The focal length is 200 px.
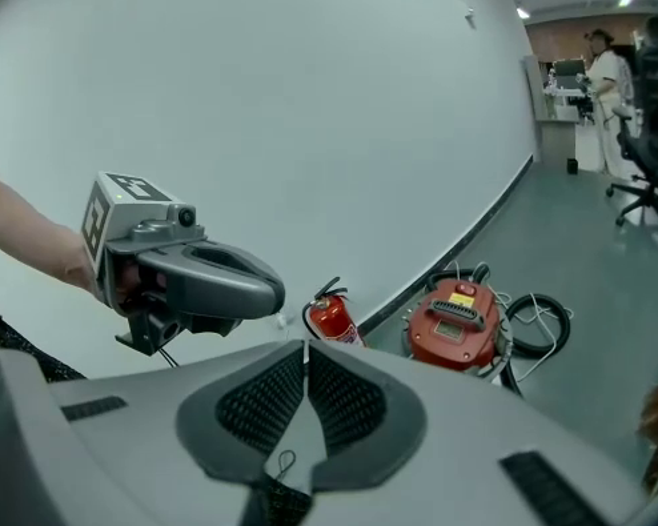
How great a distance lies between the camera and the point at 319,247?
0.68m

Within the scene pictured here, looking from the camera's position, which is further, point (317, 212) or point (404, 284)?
point (404, 284)

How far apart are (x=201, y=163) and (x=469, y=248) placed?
1402 mm

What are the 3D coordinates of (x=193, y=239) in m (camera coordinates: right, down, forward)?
(-0.129, -0.021, 0.166)

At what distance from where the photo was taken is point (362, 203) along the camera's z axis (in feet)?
2.27

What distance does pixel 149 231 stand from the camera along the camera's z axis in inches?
4.68

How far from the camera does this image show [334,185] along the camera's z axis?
2.027 feet

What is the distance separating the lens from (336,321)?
27.25 inches

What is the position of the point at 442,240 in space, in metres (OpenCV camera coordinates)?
(0.607, -0.110, 1.006)

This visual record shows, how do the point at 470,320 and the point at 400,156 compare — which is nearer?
the point at 470,320

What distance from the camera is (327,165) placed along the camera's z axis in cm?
58.0

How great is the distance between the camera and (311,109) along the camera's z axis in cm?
48.8

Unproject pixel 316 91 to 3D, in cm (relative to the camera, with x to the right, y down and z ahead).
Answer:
(-2.5, -50.5, 47.0)

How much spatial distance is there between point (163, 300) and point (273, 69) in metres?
0.63

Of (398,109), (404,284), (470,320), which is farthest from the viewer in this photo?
(404,284)

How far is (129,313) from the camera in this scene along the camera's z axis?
0.378ft

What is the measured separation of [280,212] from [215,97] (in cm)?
37.2

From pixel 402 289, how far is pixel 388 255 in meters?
0.25

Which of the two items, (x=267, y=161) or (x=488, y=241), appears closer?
(x=267, y=161)

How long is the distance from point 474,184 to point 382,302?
33.47 inches

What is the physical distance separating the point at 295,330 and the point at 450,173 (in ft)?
3.31

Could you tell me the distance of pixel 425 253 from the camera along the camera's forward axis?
0.97 m

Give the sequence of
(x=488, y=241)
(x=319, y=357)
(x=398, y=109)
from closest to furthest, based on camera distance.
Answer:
1. (x=319, y=357)
2. (x=398, y=109)
3. (x=488, y=241)
